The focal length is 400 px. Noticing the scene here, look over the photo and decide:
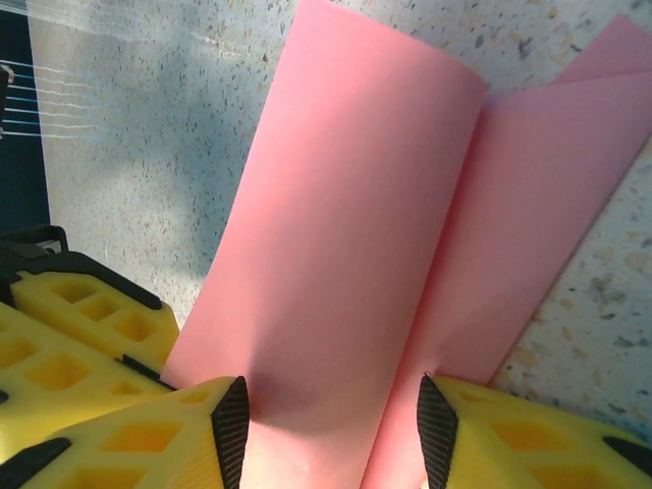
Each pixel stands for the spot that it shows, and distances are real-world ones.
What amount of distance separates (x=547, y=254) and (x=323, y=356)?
0.051 metres

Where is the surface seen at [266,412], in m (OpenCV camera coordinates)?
(-0.015, 0.039, 0.096)

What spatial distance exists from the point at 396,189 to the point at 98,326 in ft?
0.280

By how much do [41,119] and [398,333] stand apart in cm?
71.2

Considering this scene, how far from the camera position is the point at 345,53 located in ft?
0.259

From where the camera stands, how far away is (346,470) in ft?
0.327

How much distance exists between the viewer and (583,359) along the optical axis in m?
0.073

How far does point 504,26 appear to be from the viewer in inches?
3.06

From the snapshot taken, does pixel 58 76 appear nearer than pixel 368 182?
No

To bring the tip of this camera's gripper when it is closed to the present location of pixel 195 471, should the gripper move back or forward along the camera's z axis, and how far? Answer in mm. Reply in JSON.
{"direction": "back", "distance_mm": 31}

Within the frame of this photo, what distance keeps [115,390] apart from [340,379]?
0.167 ft

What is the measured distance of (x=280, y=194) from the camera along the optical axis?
0.284 ft

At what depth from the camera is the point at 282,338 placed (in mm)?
91

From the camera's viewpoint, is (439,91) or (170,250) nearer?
(439,91)

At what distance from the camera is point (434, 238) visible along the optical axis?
8.6 cm

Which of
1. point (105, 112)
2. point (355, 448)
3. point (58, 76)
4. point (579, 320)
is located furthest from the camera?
point (58, 76)

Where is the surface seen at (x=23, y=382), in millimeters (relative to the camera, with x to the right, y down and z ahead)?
(-64, 28, 83)

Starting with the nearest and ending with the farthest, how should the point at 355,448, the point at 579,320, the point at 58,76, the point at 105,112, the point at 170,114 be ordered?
the point at 579,320
the point at 355,448
the point at 170,114
the point at 105,112
the point at 58,76

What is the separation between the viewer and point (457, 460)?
0.067 meters

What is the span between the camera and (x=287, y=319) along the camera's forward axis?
0.090m

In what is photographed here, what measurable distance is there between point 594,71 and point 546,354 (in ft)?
0.170

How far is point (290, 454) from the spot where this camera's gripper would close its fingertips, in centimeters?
2.0

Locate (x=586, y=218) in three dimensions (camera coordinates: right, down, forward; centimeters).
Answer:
(4.6, -0.5, 7.0)

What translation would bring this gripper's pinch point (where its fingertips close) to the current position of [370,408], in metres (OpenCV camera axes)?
(0.009, 0.004, 0.003)

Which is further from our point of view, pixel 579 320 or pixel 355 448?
pixel 355 448

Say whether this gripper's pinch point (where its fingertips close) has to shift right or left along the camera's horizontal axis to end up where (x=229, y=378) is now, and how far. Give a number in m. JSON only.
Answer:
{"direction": "left", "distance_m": 0.023}
